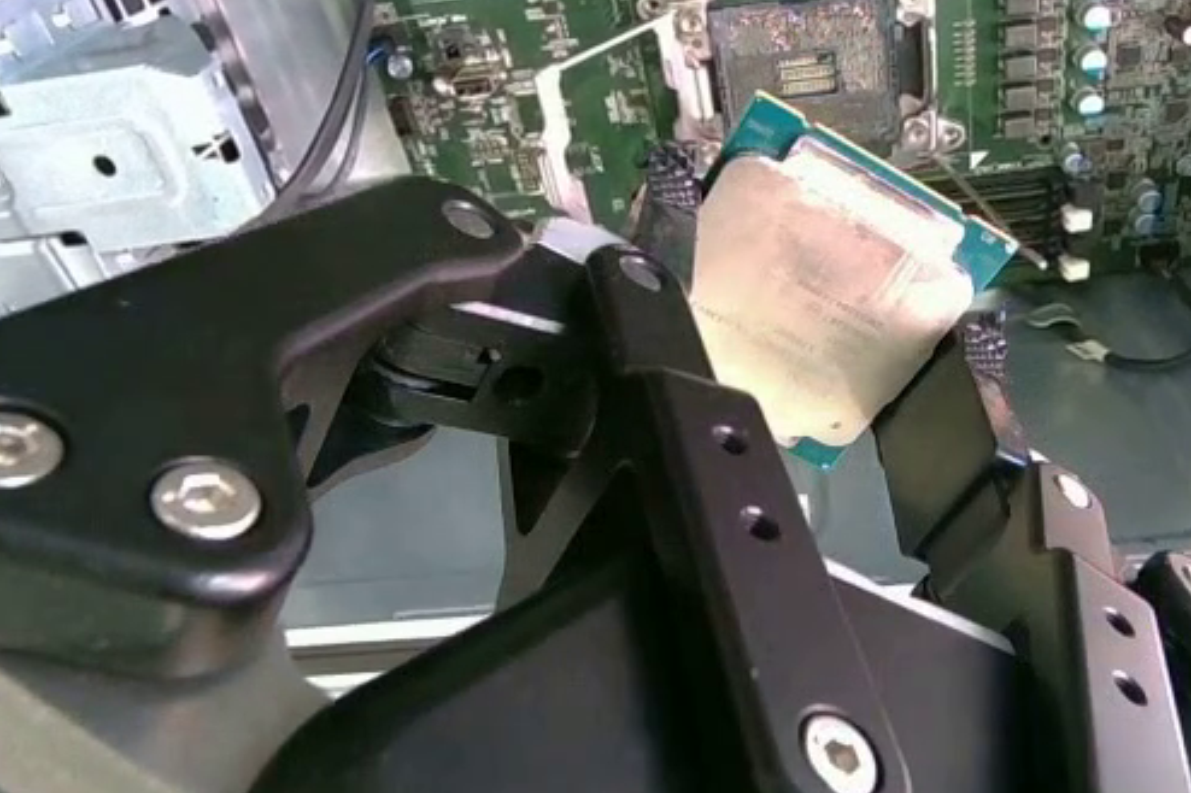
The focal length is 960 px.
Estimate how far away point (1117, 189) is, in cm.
33.6
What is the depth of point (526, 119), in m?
0.33
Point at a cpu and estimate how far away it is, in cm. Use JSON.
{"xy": [825, 297], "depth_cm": 14.1}
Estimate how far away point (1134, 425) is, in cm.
29.5
